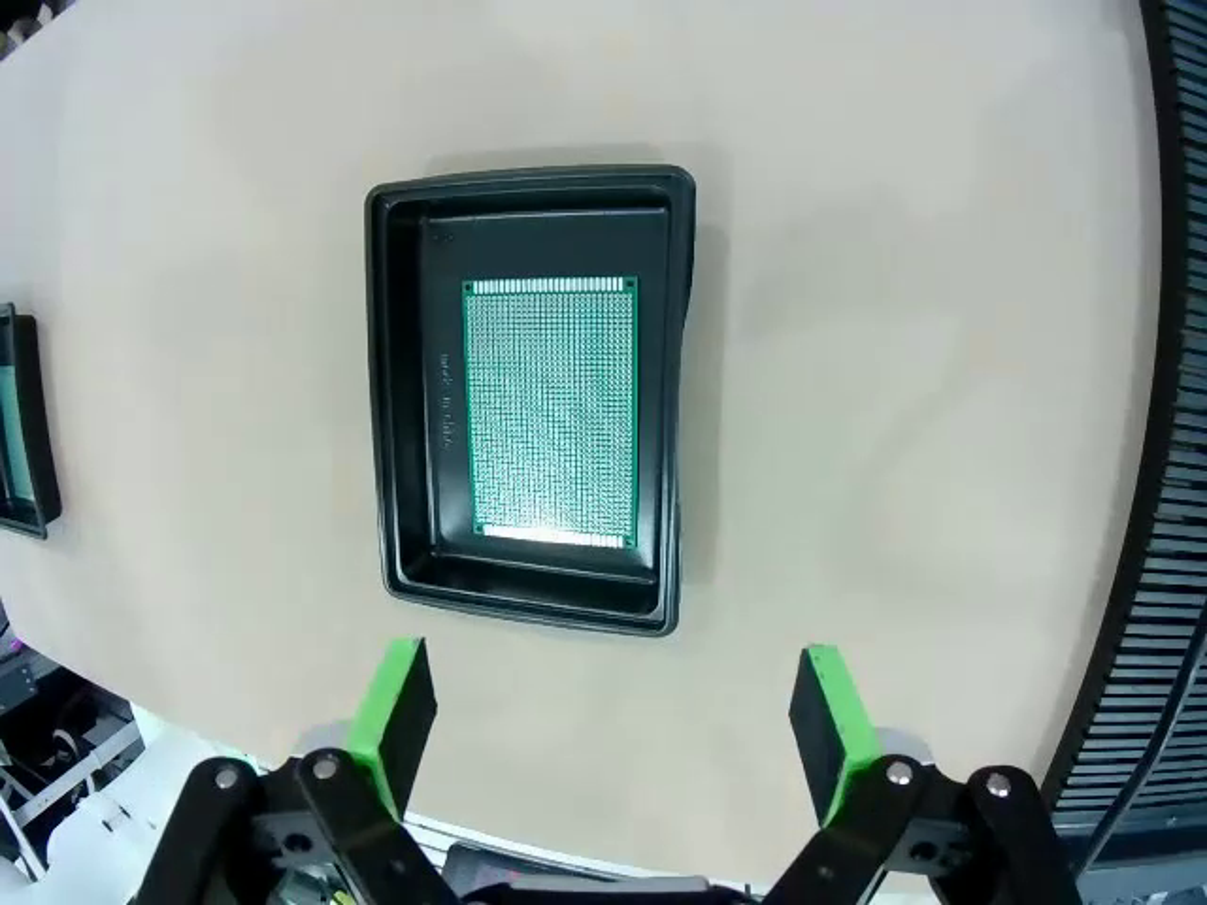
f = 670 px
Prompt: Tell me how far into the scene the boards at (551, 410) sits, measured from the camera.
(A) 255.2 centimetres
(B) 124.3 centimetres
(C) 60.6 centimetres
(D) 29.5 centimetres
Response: (D) 29.5 centimetres

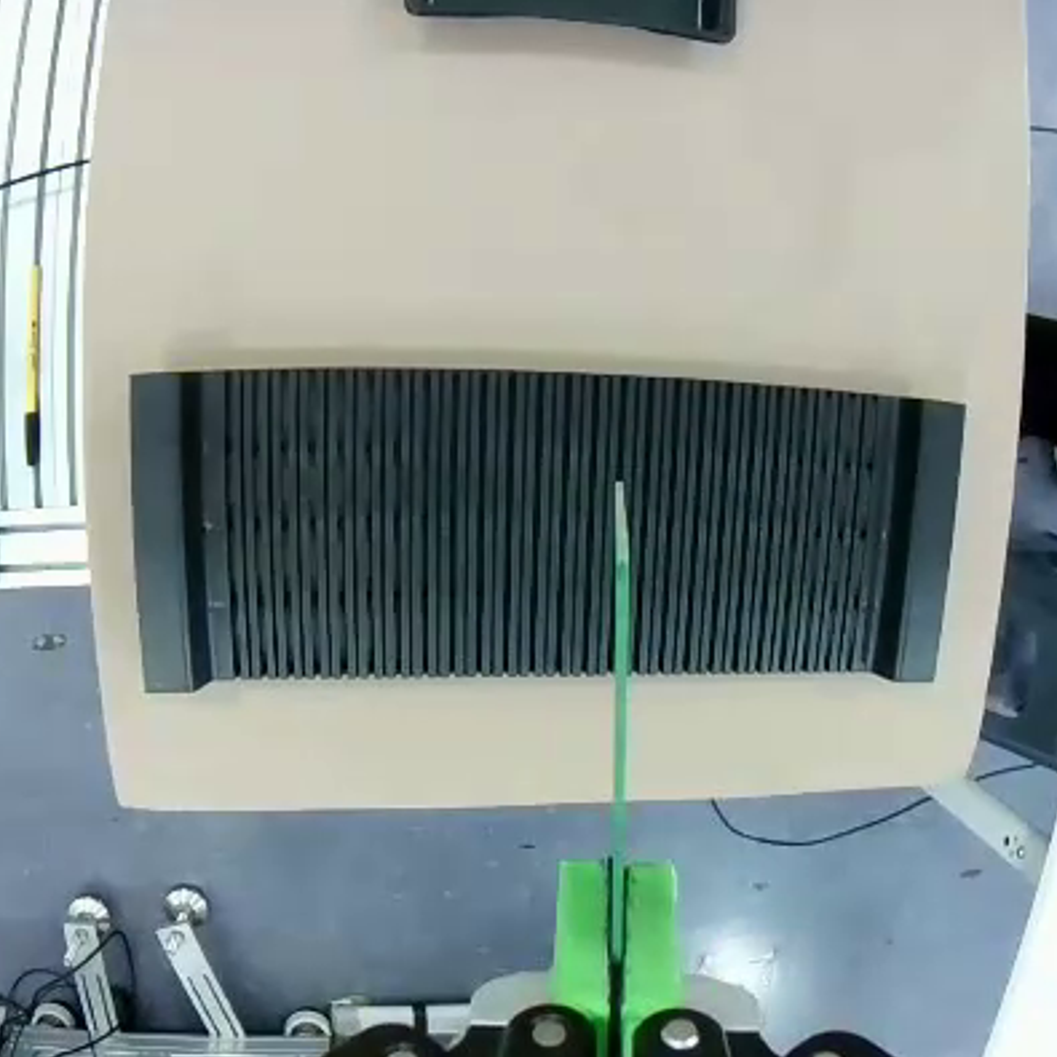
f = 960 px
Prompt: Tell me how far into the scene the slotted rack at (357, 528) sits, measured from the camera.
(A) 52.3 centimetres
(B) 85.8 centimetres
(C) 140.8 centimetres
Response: (A) 52.3 centimetres

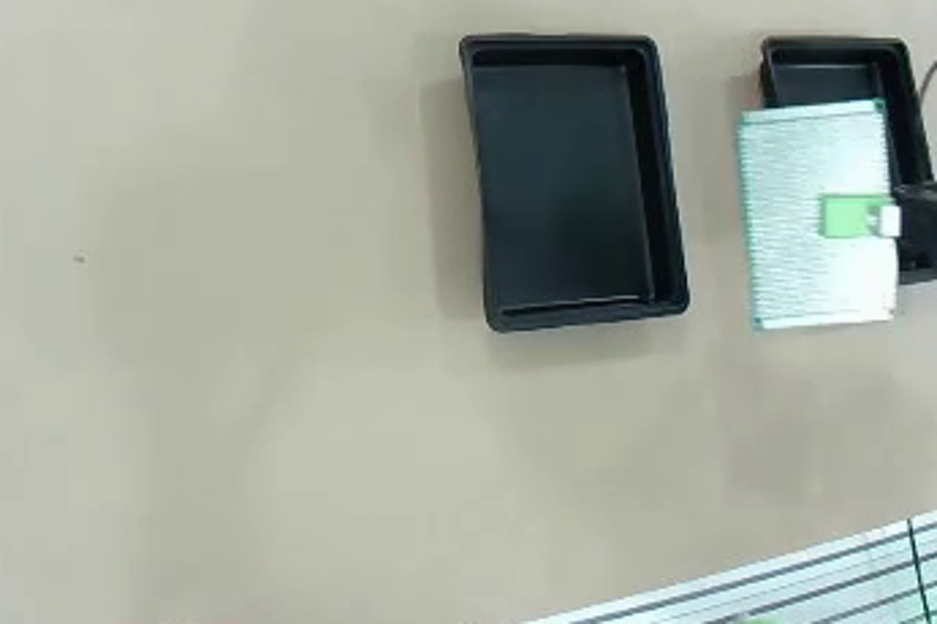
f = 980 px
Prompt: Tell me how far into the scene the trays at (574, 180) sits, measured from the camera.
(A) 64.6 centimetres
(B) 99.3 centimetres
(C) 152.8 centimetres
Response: (A) 64.6 centimetres

